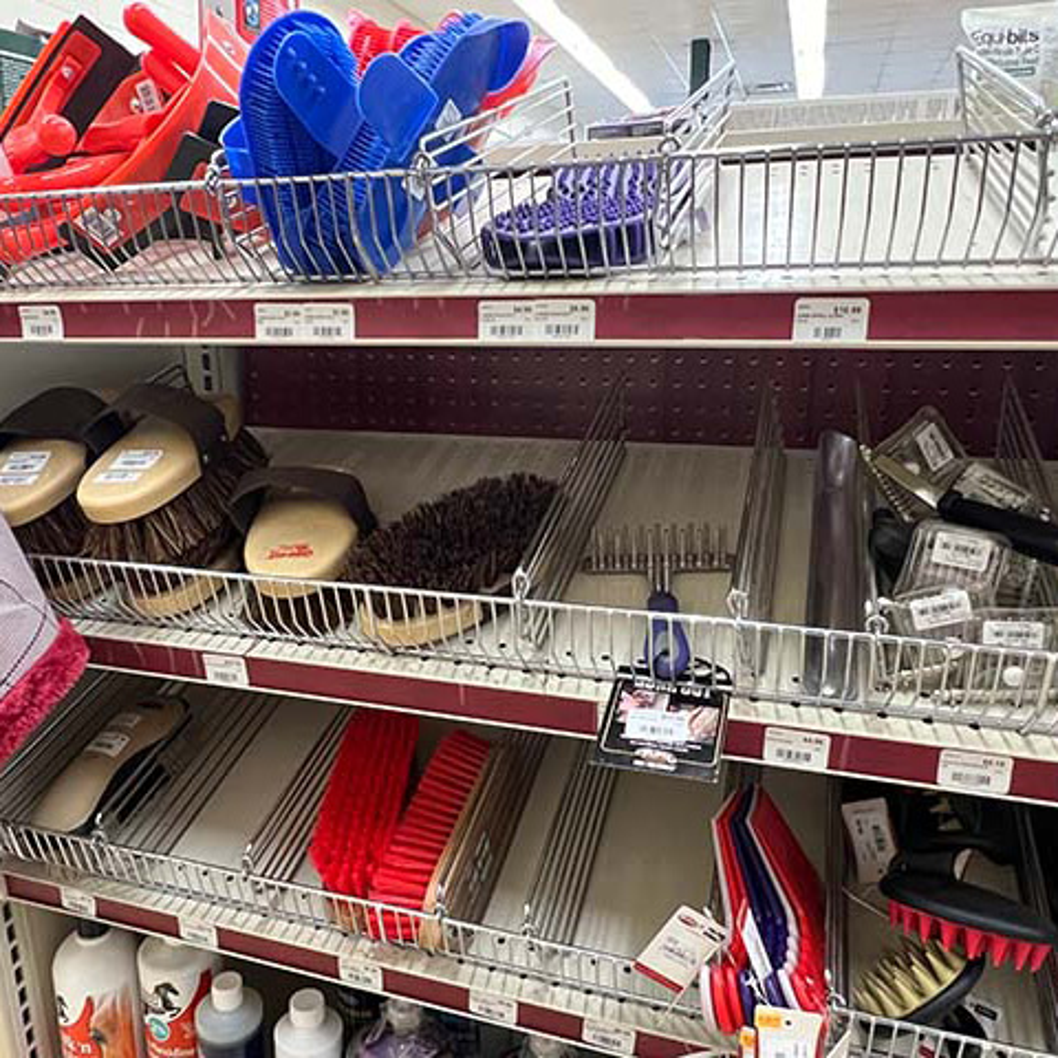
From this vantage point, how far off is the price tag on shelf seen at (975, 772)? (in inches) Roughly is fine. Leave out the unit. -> 34
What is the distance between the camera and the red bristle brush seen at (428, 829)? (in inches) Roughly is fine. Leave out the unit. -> 44
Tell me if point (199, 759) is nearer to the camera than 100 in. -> yes
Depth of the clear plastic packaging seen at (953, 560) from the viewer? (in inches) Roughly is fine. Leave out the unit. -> 36
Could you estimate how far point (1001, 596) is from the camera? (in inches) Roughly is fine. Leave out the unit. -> 37
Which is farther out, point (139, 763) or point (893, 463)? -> point (139, 763)
